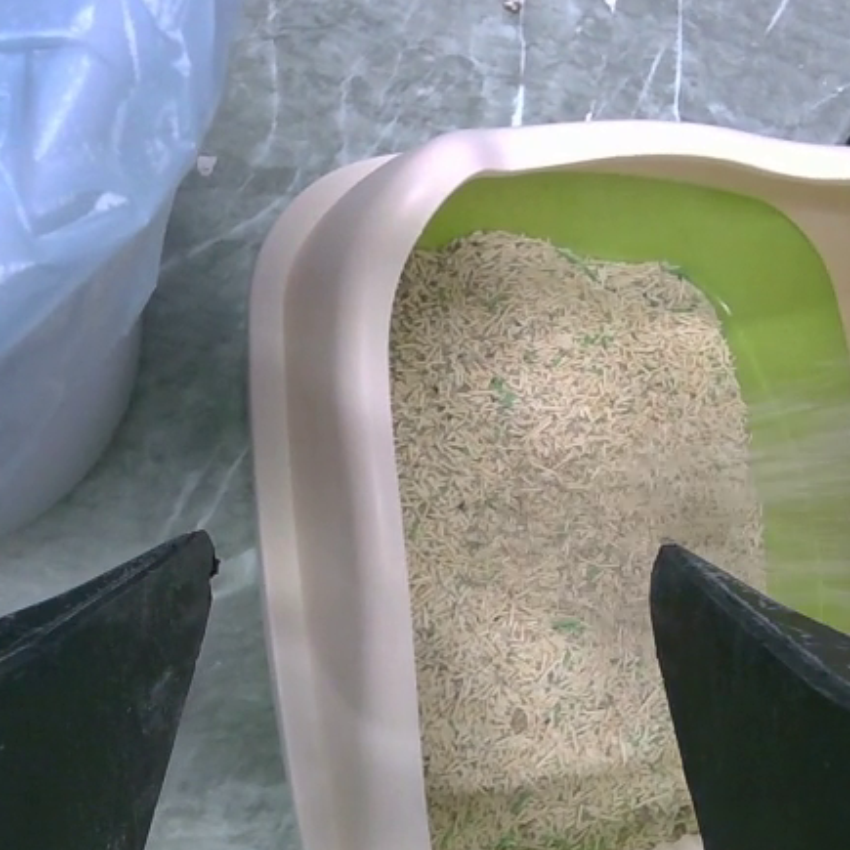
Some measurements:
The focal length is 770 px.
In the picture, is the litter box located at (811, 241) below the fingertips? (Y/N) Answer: N
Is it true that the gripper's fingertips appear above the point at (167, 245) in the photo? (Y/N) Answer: N
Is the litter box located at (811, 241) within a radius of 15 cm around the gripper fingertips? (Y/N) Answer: N
